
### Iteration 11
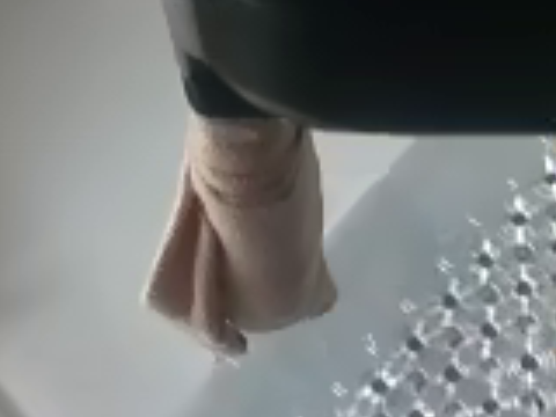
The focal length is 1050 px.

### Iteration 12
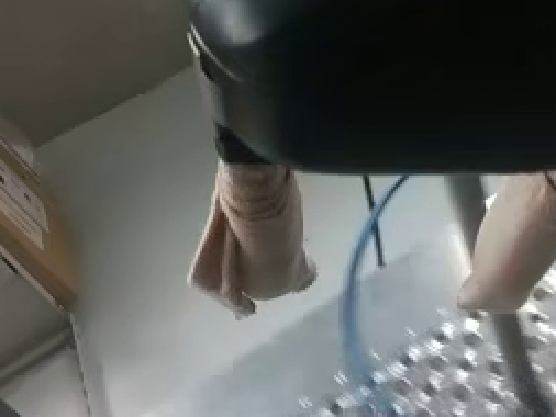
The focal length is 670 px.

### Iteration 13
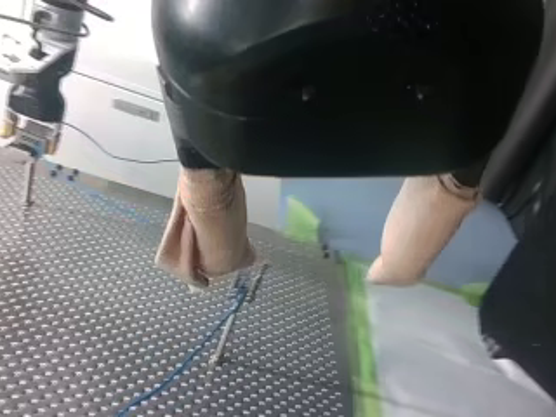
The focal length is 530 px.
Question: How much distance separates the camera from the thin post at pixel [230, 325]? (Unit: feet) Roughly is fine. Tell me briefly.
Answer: Maybe 2 ft.

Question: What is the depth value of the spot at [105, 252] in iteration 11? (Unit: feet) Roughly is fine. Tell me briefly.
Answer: I'd say 5 ft.

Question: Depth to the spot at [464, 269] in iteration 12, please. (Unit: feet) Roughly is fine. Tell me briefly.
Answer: Looks like 1 ft.

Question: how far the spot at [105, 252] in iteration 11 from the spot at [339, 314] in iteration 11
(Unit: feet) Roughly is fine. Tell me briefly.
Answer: Estimated: 4 ft.

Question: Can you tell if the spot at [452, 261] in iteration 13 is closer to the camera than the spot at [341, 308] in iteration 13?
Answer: No

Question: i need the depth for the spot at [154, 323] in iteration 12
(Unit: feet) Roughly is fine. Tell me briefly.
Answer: I'd say 5 ft.

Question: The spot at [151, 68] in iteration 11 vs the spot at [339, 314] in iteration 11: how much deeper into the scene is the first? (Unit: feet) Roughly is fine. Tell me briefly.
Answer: 4 ft farther.

